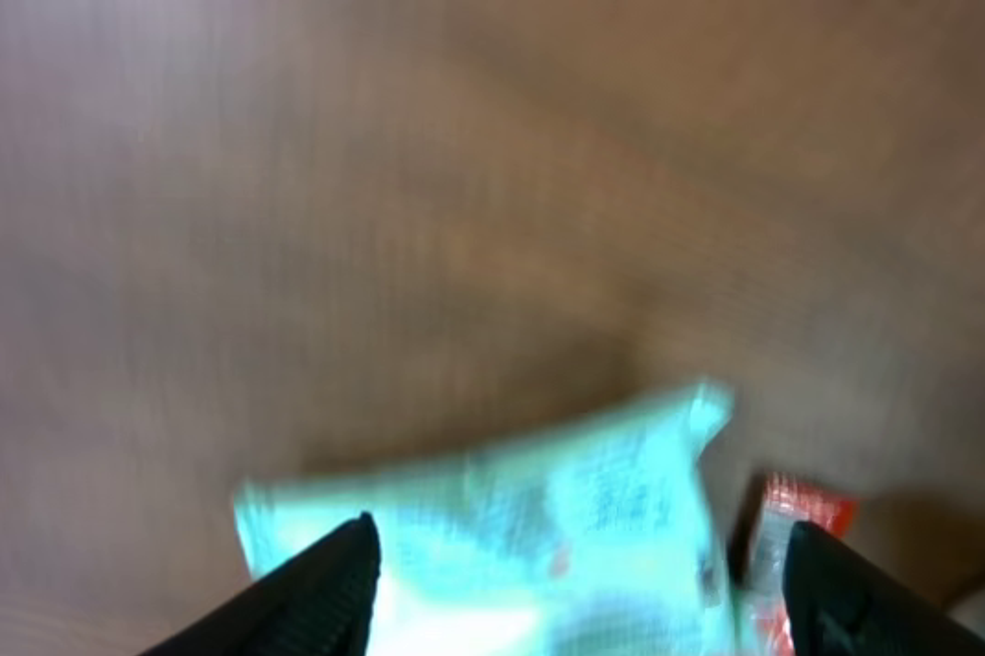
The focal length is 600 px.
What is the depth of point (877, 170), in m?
0.162
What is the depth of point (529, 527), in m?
0.170
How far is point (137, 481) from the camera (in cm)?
16.0
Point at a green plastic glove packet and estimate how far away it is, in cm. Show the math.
Location: (556, 562)
Edge pixels: (240, 531), (709, 521)
Apparent span = √((709 - 240)² + (531 - 521)²) = 469 px
True span ≈ 13.5 cm
Distance = focal length × true span / apparent span = 600 × 13.5 / 469 = 17.3 cm
